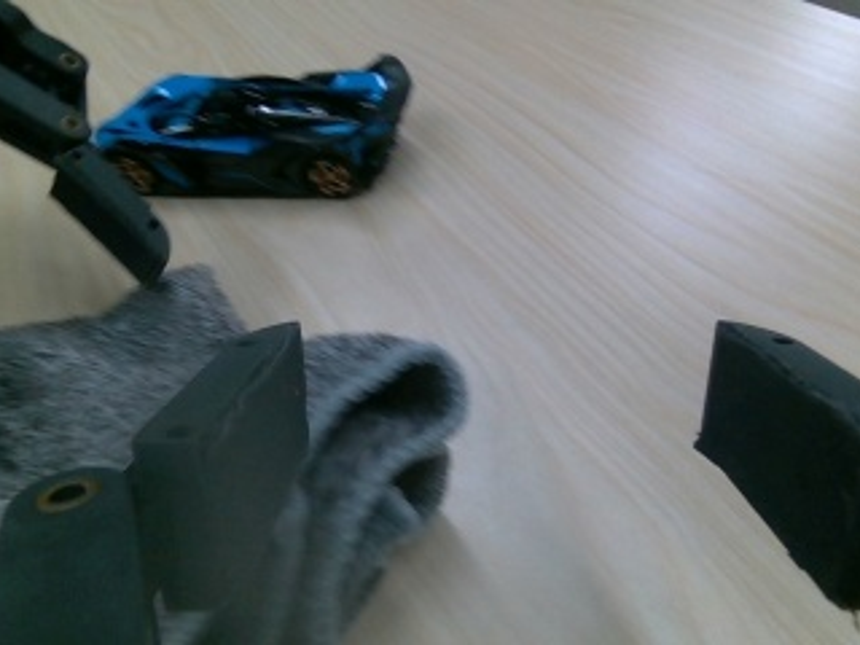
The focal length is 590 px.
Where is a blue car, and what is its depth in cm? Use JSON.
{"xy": [262, 135], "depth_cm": 24.3}
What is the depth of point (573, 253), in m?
0.23
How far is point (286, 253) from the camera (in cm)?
23.2
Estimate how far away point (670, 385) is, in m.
0.18
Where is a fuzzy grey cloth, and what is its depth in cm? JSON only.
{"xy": [81, 374], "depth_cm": 17.0}
